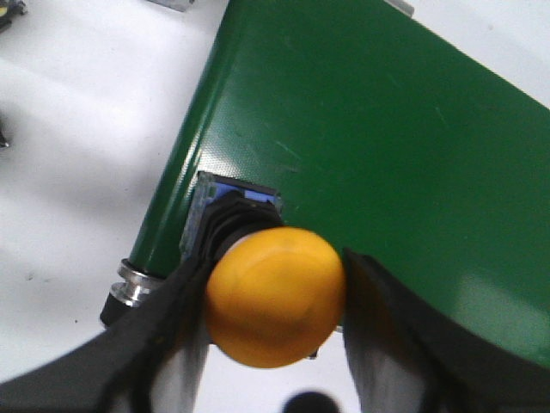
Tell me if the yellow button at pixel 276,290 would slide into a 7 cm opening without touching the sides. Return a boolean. true
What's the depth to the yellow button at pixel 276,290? 10.7 cm
